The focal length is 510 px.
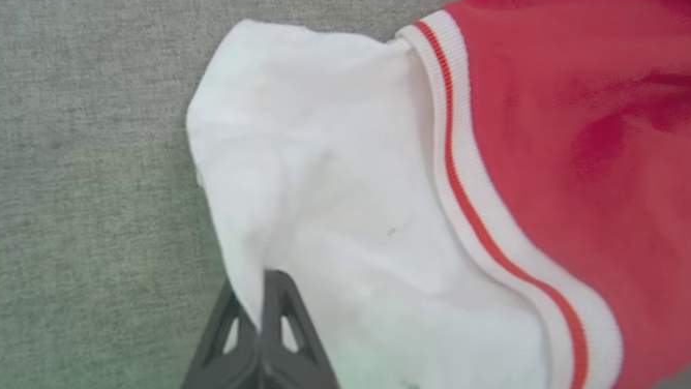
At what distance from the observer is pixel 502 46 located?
0.514ft

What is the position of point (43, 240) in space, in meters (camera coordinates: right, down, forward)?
(-0.073, 0.011, 0.113)

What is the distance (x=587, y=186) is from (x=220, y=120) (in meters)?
0.106

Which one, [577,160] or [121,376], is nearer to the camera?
[121,376]

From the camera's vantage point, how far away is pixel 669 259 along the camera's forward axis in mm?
151

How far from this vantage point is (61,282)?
0.369 feet

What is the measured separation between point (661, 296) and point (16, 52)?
18.4cm

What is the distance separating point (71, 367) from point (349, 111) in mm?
95

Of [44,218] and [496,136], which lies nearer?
[44,218]

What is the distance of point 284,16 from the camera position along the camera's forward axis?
0.149 meters

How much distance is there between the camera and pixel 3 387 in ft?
0.340

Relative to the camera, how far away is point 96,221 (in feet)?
0.387

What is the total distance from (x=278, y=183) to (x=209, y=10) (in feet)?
0.200

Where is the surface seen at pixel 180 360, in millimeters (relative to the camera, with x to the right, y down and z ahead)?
(-40, 40, 117)

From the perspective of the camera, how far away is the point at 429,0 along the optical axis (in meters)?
0.168

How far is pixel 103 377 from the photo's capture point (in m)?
0.111

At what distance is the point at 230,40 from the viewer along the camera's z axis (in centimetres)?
13.5

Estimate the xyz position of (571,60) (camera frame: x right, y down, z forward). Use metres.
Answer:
(0.066, -0.040, 0.160)

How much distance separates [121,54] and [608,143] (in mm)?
143

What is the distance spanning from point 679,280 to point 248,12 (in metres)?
0.141
